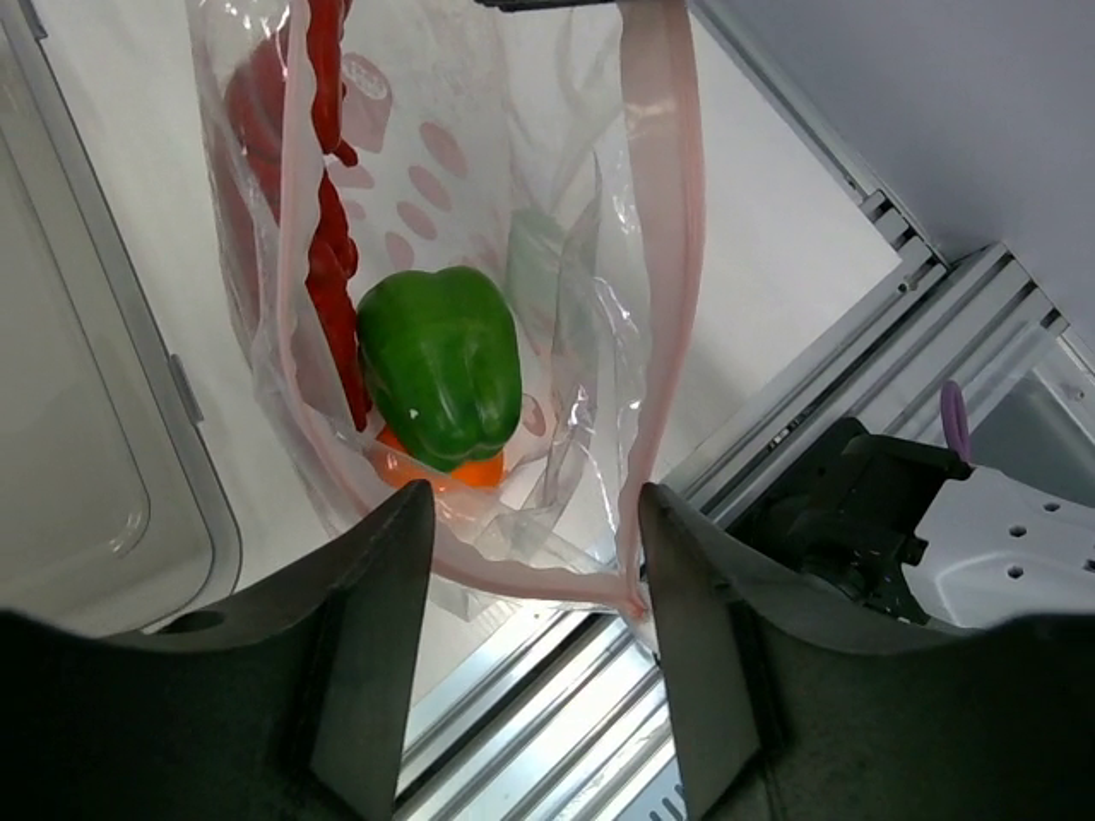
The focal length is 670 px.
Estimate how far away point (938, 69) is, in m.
0.48
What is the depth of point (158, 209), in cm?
41.4
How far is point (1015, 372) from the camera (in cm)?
51.3
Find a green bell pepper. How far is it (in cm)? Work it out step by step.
Location: (440, 363)
Endpoints: (432, 272), (449, 476)
Span in pixels = sqrt((449 - 432)**2 + (476 - 272)**2) = 205 px
Real span ~ 9.6 cm
Depth = focal length * real span / span in pixels = 670 * 9.6 / 205 = 31.4 cm
